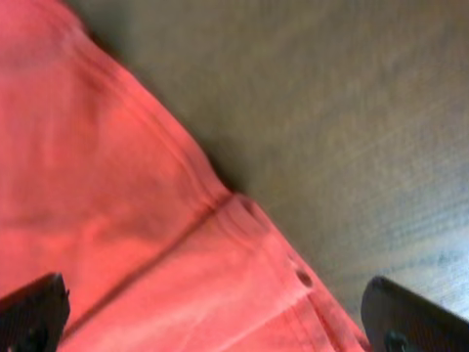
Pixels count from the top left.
Q: lateral offset of the fabric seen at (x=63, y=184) from the end effector's fingertips. (in centimeters)
left 9.9
What forward advance puts the fingertips level with the fabric? (in centimeters) Number only.
11.1
